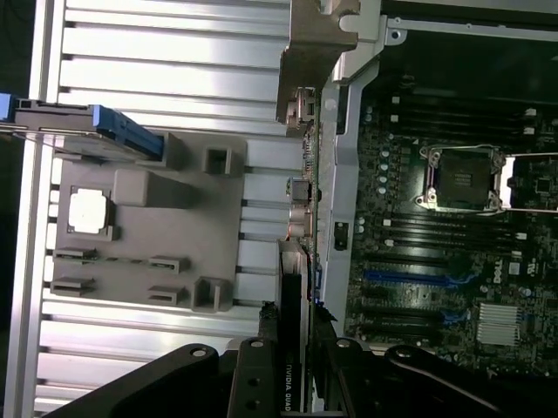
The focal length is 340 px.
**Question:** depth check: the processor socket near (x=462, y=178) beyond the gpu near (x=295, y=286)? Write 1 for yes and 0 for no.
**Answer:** 1

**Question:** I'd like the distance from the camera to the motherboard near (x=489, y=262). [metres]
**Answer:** It's roughly 0.384 m from the lens.

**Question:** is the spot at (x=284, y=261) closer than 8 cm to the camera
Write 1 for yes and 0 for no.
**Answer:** 0

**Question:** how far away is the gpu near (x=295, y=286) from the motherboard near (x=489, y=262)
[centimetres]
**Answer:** They're about 34.0 cm apart.

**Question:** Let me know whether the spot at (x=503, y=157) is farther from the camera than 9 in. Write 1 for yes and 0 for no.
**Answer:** 1

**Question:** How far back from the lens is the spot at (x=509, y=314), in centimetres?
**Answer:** Roughly 37.9 cm.

